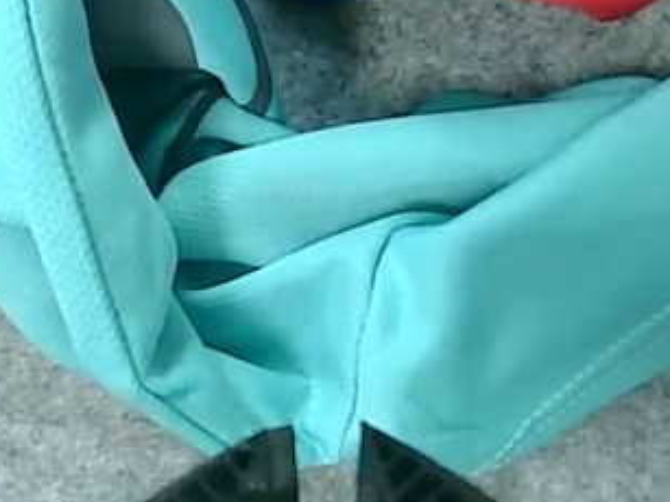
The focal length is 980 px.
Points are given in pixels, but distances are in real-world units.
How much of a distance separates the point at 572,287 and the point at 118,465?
115 mm

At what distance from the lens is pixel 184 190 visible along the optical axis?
176mm

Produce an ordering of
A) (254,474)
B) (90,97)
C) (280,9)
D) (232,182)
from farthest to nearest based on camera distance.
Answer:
(280,9)
(232,182)
(90,97)
(254,474)

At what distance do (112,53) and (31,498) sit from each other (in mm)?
119

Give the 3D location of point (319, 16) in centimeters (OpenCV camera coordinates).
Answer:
(-0.3, -4.9, 21.0)

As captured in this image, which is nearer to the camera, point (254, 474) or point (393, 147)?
point (254, 474)

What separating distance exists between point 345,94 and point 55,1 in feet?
0.266

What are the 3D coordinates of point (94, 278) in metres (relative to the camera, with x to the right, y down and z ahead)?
(-0.037, 0.004, 0.151)

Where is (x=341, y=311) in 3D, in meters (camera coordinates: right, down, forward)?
(0.001, 0.011, 0.179)

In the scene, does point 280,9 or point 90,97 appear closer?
point 90,97

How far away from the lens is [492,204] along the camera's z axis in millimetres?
170

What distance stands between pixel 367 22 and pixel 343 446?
8.8 centimetres

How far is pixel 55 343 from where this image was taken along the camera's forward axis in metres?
0.187

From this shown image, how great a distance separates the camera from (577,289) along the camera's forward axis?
177 millimetres

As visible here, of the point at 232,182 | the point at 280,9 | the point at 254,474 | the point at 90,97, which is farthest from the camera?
the point at 280,9

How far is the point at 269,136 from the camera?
178 mm

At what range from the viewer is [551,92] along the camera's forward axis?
0.674ft

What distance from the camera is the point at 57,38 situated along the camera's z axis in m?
0.143

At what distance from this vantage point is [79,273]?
5.94 inches

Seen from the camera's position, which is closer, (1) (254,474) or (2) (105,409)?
(1) (254,474)

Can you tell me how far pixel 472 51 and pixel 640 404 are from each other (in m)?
0.082

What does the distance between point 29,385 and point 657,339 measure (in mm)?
140

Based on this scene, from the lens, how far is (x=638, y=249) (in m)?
0.175
